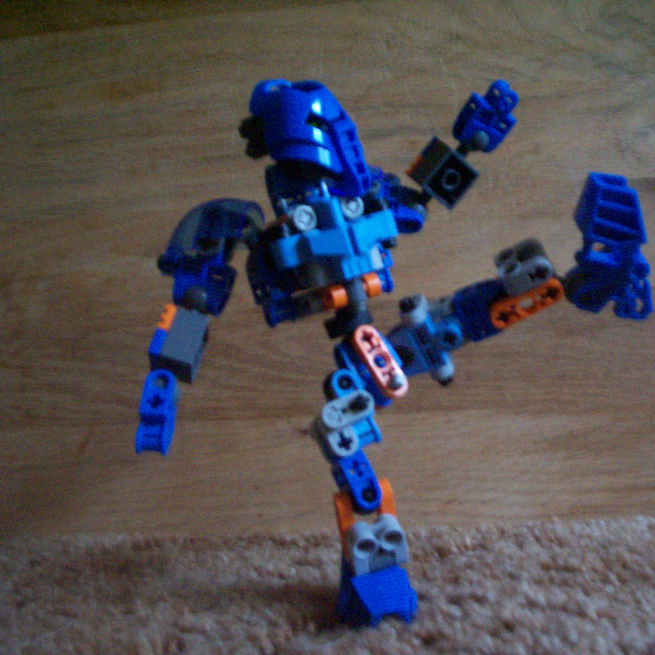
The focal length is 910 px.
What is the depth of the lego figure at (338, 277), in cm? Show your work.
Opposite edges: (644, 219), (341, 605)
Actual span ≈ 14.8 cm
Span in pixels = √((644 - 341)² + (605 - 219)²) = 491 px
Depth = focal length × actual span / span in pixels = 910 × 14.8 / 491 = 27.4 cm
